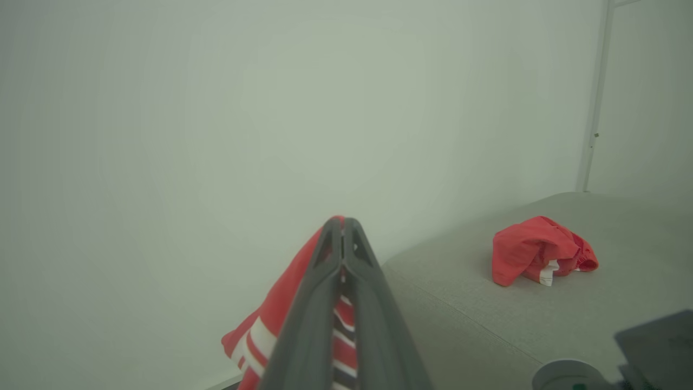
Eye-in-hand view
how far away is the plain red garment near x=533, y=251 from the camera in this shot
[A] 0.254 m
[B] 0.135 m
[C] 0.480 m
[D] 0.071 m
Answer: [C] 0.480 m
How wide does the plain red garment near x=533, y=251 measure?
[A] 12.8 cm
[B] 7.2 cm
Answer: [A] 12.8 cm
